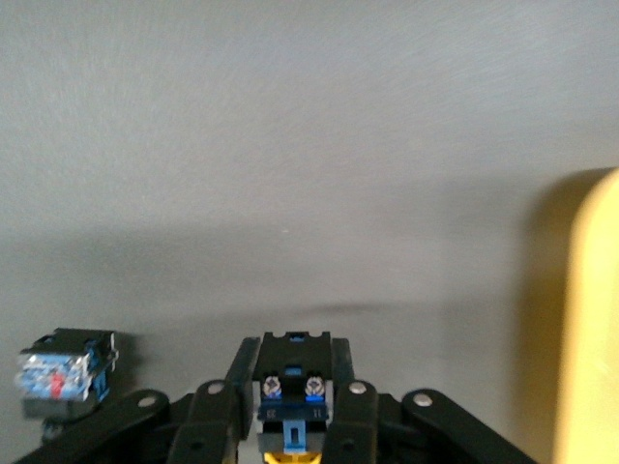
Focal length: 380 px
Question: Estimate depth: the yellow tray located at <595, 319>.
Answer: 18.0 cm

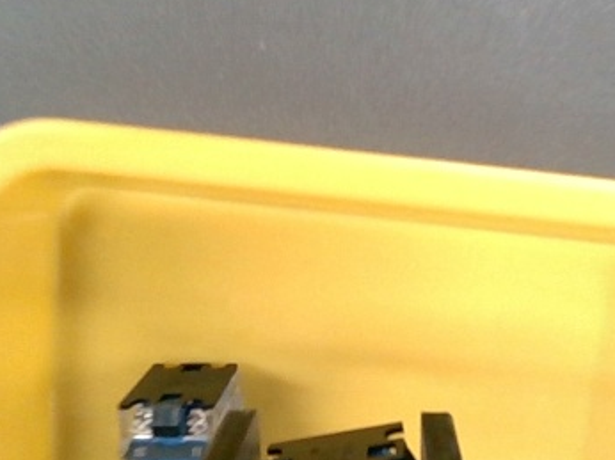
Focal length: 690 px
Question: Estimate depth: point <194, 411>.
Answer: 20.9 cm

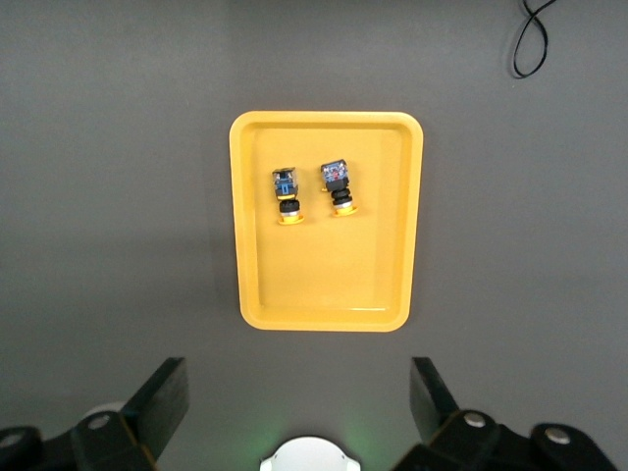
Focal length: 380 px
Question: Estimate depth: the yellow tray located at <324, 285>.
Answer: 61.5 cm

